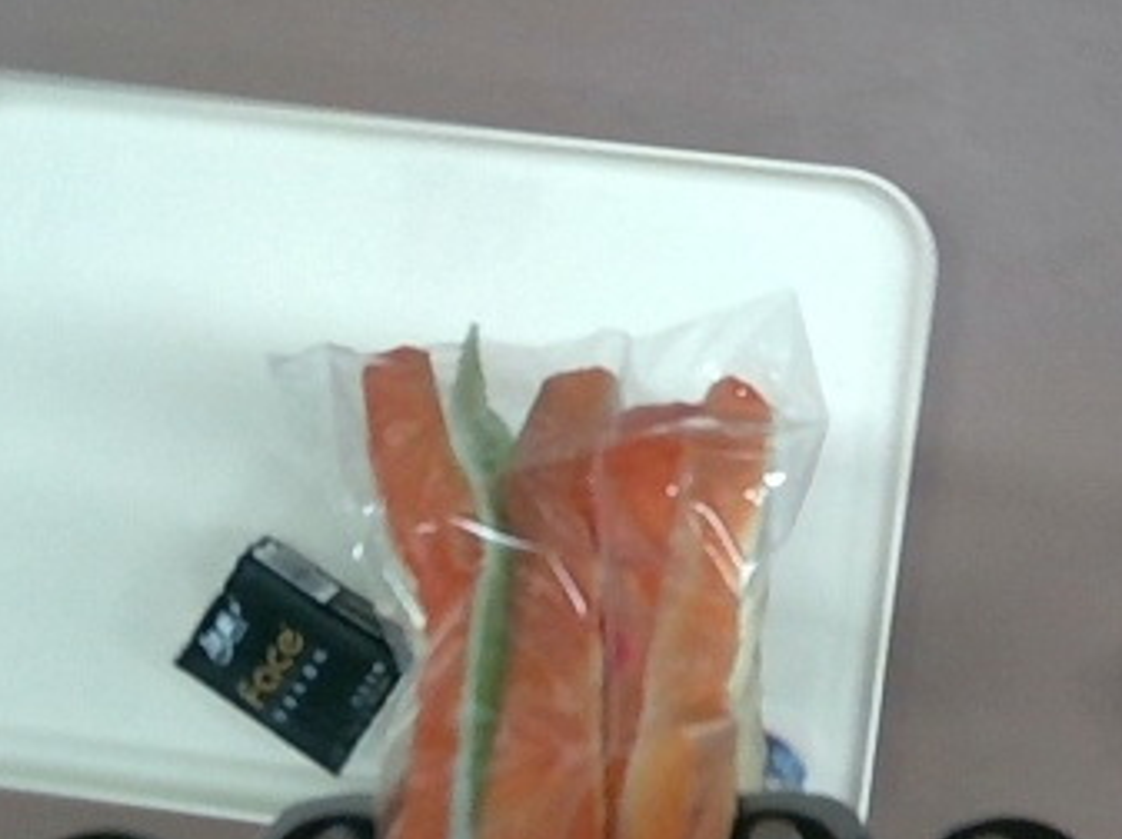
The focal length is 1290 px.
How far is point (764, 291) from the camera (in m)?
0.470
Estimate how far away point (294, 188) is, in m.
0.479
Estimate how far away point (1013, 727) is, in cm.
47.6
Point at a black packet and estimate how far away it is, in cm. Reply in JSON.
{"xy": [297, 650], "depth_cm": 45.7}
